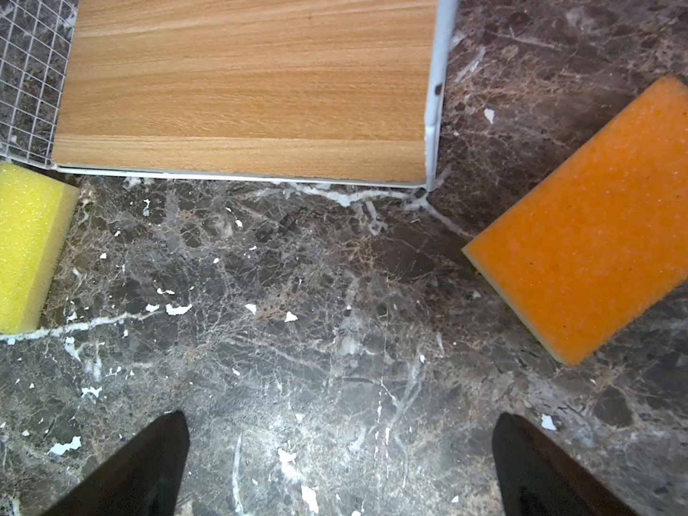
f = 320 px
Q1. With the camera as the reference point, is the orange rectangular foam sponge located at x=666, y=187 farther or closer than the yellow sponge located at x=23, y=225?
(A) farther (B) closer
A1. (B)

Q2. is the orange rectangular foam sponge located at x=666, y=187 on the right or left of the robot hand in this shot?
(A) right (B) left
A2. (A)

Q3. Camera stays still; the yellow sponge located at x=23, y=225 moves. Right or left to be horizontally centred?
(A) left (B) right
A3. (B)

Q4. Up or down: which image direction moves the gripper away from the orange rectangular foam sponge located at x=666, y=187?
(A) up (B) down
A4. (B)

